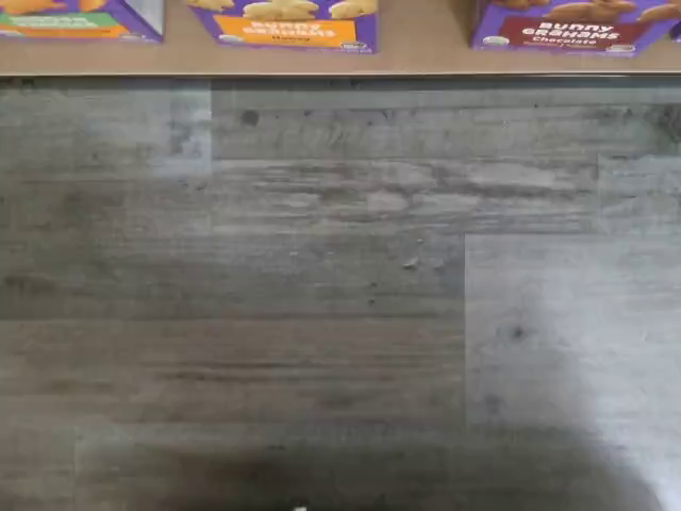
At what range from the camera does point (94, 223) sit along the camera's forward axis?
64.0cm

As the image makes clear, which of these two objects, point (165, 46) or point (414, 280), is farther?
point (414, 280)

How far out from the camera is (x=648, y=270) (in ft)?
2.02

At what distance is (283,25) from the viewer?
0.48m

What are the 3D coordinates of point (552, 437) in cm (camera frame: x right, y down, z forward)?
(19.7, 16.4, 62.5)

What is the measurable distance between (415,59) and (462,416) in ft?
1.11

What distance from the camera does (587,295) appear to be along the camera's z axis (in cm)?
62.1

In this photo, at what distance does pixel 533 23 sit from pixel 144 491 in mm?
554

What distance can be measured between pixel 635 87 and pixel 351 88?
27.0 centimetres

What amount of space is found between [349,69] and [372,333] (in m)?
0.25

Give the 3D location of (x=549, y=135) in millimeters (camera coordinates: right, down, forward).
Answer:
(192, -126, 619)

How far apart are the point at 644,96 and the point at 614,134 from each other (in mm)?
45

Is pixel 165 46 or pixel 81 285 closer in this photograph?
pixel 165 46

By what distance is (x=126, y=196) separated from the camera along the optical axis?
638 millimetres

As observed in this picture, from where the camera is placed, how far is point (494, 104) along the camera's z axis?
0.62m

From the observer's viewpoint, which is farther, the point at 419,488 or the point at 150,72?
the point at 419,488

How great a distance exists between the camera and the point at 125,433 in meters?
0.64

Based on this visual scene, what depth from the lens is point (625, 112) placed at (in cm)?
61.5

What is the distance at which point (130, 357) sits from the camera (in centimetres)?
64.2

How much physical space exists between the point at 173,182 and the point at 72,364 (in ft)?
0.68

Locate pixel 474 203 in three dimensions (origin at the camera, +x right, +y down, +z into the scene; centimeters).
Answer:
(12.1, -6.2, 62.3)
